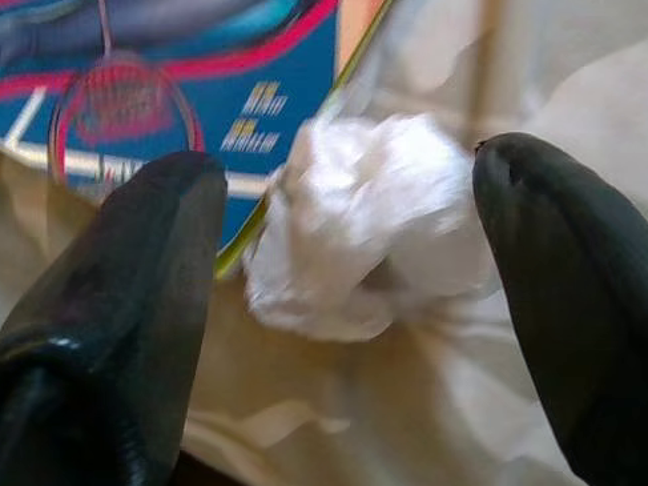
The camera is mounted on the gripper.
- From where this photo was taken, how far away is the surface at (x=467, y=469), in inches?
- Looks like 5.5 in.
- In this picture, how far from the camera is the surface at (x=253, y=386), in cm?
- That's 15.1 cm.
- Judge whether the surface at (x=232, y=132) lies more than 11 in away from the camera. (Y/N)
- N
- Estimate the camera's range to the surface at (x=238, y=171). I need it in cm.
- 12.8 cm.
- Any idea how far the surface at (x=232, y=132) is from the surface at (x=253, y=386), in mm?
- Approximately 70 mm.
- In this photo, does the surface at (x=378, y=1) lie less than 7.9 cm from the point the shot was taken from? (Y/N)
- N
